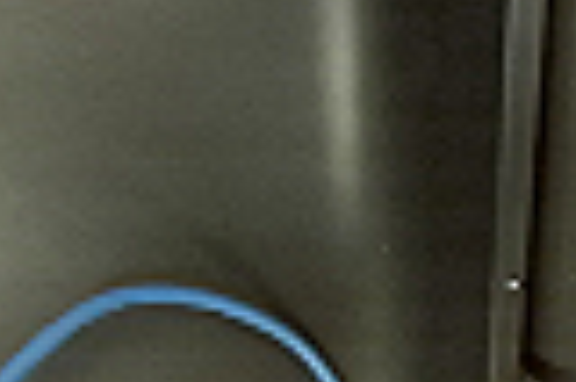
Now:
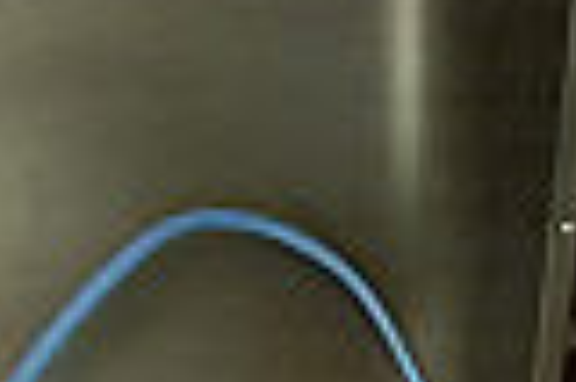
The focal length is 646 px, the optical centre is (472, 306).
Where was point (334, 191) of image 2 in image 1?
[273, 253]
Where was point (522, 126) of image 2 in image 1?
[461, 184]
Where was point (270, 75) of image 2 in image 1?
[201, 141]
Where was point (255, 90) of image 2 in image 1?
[186, 156]
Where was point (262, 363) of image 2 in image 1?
out of view
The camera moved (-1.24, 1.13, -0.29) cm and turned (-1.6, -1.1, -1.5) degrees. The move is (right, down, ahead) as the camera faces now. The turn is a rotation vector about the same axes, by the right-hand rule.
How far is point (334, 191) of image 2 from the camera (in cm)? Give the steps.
In image 1: (273, 253)
Lens distortion: small
Corrected for the turn = (273, 253) rotated by (1.6, 1.1, 1.5) degrees = (288, 230)
Disparity in x = 288 - 334 = -46 px
Pixels from centre = 288 - 472 = -184 px
Depth = (focal length × move right - pixels from centre × move ahead) / disparity = (646 × (-1.24) - (-184) × (-0.29)) / (-46) = (-801.04 - 53.36) / (-46) = -854.4 / (-46) = 18.6 cm
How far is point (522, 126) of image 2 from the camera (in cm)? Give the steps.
In image 1: (461, 184)
Lens distortion: small
Corrected for the turn = (461, 184) rotated by (1.6, 1.1, 1.5) degrees = (477, 165)
Disparity in x = 477 - 522 = -45 px
Pixels from centre = 477 - 472 = 5 px
Depth = (focal length × move right - pixels from centre × move ahead) / disparity = (646 × (-1.24) - 5 × (-0.29)) / (-45) = (-801.04 - (-1.45)) / (-45) = -799.59 / (-45) = 17.8 cm
